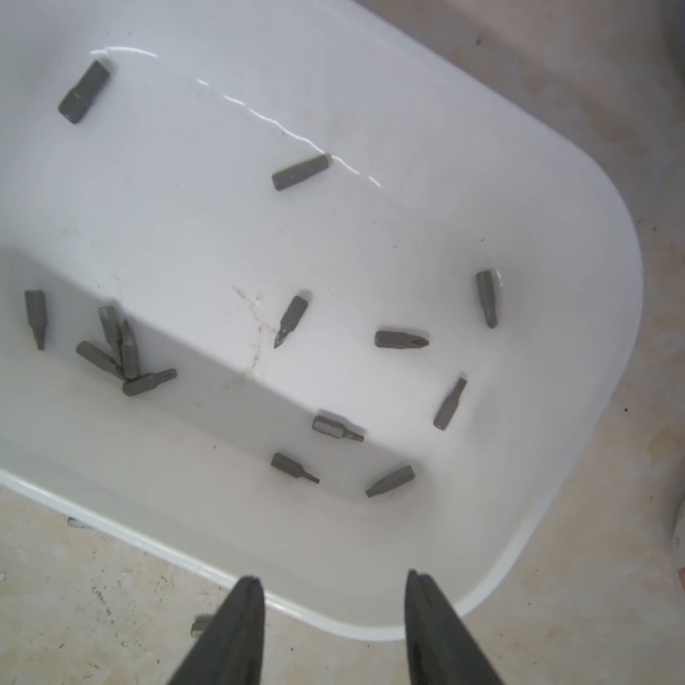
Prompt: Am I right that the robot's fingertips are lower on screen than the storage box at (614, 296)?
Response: Yes.

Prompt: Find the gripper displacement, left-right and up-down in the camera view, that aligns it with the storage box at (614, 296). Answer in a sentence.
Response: The sideways and vertical offset from the gripper's axis to the storage box at (614, 296) is 87 mm right and 50 mm up.

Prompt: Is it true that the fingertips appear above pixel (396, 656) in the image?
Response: Yes.

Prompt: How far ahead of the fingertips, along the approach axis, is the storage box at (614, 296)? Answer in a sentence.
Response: Ignoring sideways offset, the storage box at (614, 296) is ahead of the fingertips along the approach axis by 55 mm.

